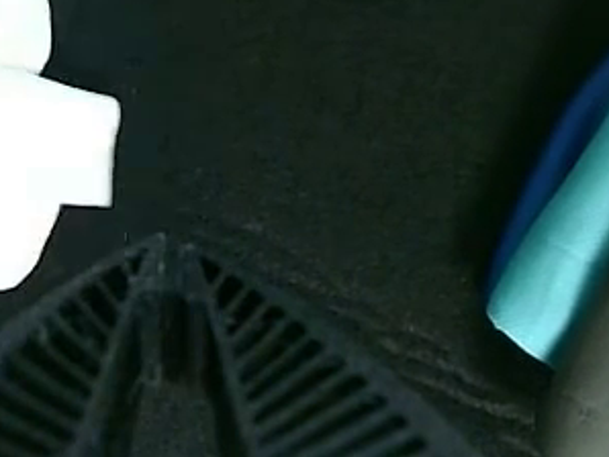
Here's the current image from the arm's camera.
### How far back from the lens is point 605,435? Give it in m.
Looks like 0.277 m.

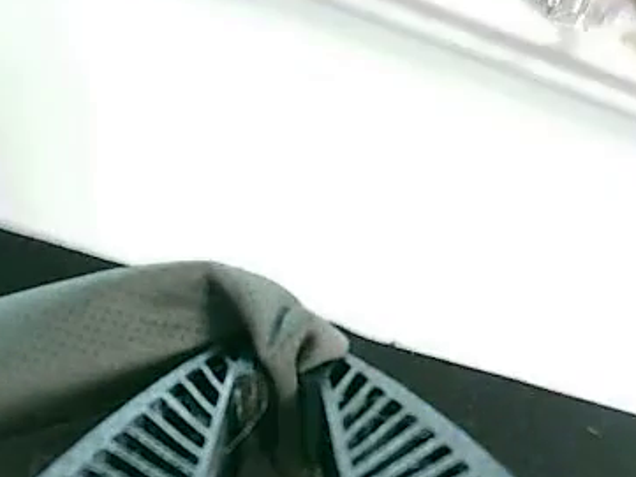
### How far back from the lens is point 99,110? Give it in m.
Looks like 0.524 m.

